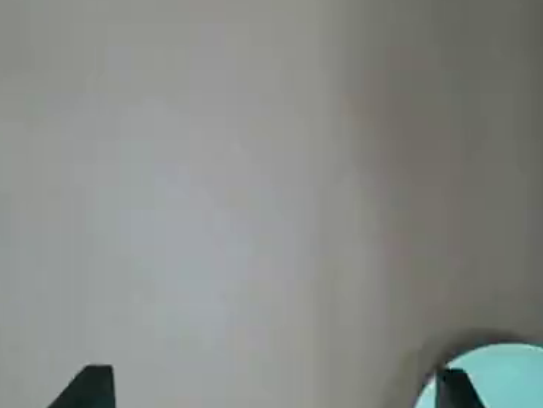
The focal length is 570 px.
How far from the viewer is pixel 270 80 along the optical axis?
0.543 meters

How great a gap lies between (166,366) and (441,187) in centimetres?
34.6

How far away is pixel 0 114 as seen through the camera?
0.566 m

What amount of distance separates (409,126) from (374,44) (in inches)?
3.36

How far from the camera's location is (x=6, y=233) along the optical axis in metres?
0.592

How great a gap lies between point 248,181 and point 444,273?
8.77 inches

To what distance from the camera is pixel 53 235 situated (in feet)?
1.936

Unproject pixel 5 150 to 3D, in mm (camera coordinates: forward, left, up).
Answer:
(573, 263, 53)

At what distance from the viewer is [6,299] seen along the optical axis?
23.93 inches

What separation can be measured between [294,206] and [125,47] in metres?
0.223

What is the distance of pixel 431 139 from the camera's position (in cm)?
54.6

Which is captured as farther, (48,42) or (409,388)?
(409,388)

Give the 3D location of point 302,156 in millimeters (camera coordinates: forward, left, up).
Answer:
(557, -31, 47)

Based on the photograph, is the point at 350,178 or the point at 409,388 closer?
the point at 350,178

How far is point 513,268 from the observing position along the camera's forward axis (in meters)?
0.571

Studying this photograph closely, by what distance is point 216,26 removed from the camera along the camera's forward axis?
535 mm

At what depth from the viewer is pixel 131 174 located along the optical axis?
22.49 inches

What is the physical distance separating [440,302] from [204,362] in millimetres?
258

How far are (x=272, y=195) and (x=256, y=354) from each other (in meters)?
0.174

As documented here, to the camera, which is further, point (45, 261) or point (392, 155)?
point (45, 261)

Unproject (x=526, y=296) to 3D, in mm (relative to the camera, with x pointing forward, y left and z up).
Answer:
(577, -267, -97)
